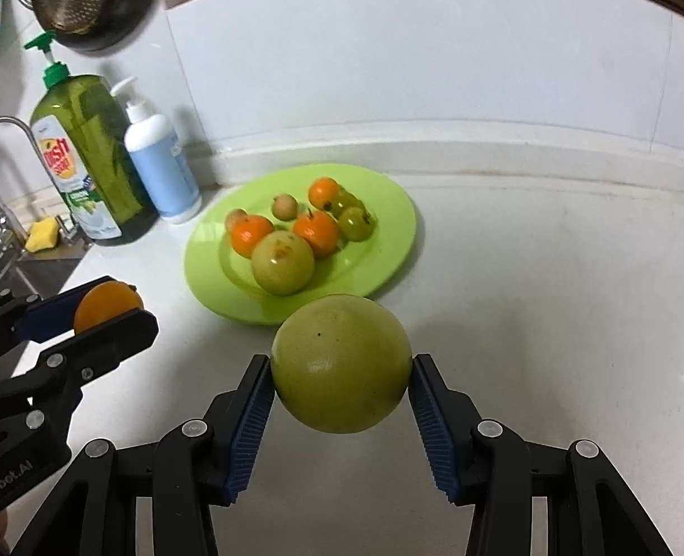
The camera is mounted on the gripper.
1. depth of the point at column 97, row 348
4.1 inches
2. Does the point at column 180, row 349 appear closer to the camera than the point at column 584, row 421 in this picture? Yes or no?
no
3. Find the real distance, not the image one, between the point at column 294, row 115 and the point at column 248, row 23.
4.9 inches
4. Checking: how far is the point at column 81, row 179 from my camera right now?
12.0 inches
5. Is the point at column 461, row 432 nearer the camera than the point at column 294, row 115 is? Yes or no?
yes
6. I want to know how far the point at column 248, row 23 is from the camera.
11.2 inches
